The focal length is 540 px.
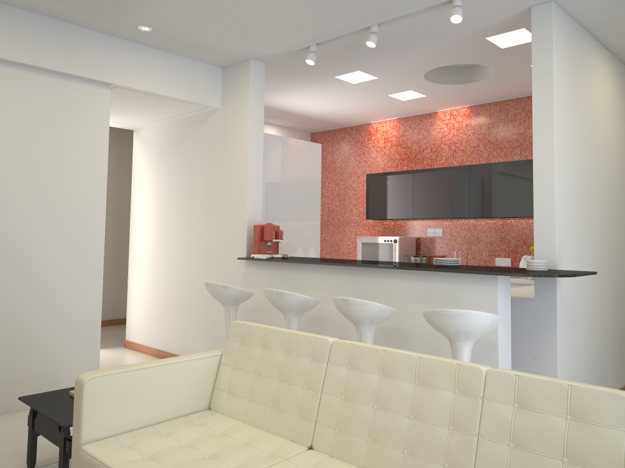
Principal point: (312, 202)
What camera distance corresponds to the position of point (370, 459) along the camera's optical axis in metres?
2.24

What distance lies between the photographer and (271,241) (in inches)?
199

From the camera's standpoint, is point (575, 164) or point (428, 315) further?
point (575, 164)

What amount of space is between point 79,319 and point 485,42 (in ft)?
14.2

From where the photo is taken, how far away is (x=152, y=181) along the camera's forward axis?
656cm

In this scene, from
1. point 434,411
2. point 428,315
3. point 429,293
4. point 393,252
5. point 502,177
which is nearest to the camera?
point 434,411

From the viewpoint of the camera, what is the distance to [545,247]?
392cm

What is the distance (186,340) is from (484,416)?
14.5 feet

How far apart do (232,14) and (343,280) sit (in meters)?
2.33

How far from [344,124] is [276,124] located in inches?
41.9

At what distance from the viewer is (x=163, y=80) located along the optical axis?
205 inches

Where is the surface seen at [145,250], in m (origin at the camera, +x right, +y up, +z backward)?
(-2.03, -0.59, -6.58)

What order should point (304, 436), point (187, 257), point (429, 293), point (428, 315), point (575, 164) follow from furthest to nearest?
1. point (187, 257)
2. point (575, 164)
3. point (429, 293)
4. point (428, 315)
5. point (304, 436)

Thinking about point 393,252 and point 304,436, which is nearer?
point 304,436

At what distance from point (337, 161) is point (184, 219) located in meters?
3.32

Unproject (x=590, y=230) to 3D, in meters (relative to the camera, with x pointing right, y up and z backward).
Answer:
(2.28, -0.23, -4.43)

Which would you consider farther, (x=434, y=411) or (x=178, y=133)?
(x=178, y=133)

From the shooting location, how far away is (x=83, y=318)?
4.66 metres

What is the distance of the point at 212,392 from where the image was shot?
3.03 metres

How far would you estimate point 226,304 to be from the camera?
4751mm

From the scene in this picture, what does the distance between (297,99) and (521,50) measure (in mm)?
2859

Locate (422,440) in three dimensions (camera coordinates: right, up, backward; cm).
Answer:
(43, -94, -212)

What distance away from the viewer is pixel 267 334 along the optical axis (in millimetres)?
2895
